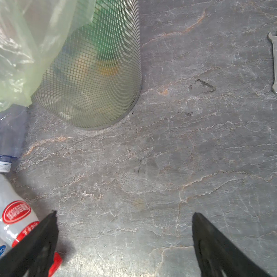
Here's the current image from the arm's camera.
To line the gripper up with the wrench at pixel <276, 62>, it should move 298 mm right and 67 mm up.
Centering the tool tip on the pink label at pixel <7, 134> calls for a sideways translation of 244 mm left.
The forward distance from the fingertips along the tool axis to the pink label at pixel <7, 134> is 233 mm.
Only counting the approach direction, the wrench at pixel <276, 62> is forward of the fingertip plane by 261 mm.
